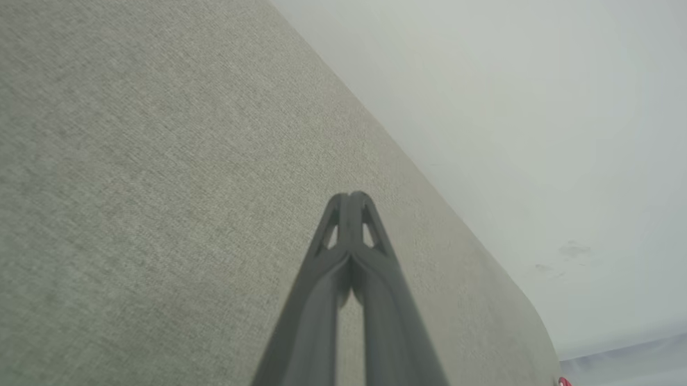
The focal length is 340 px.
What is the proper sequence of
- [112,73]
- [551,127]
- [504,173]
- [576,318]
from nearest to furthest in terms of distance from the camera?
[112,73] → [551,127] → [504,173] → [576,318]

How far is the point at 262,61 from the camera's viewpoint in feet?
0.962

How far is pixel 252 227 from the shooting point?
0.695 ft

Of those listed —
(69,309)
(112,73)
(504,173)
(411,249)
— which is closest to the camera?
(69,309)

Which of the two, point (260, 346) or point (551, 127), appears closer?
point (260, 346)

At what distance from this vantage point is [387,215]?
12.93 inches

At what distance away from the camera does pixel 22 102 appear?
5.99 inches

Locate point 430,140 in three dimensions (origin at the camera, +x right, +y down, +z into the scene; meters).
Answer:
(0.182, -0.110, 0.692)

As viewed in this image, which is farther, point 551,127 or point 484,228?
point 484,228

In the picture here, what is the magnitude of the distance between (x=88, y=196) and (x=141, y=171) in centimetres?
2.6

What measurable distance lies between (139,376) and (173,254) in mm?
53

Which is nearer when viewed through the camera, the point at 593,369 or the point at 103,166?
the point at 103,166

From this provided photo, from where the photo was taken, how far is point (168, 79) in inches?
8.35

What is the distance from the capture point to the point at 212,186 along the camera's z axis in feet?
0.668

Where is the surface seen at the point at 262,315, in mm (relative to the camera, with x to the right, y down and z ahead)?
(-44, 68, 195)

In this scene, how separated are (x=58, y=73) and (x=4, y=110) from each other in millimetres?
31

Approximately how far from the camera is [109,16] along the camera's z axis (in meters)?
0.201

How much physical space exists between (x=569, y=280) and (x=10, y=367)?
41.88 inches

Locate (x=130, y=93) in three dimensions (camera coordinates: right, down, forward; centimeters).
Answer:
(-11.6, -5.5, 19.0)

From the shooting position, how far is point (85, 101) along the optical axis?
0.561ft

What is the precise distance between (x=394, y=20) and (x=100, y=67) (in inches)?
19.32

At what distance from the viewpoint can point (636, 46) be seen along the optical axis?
1.656ft
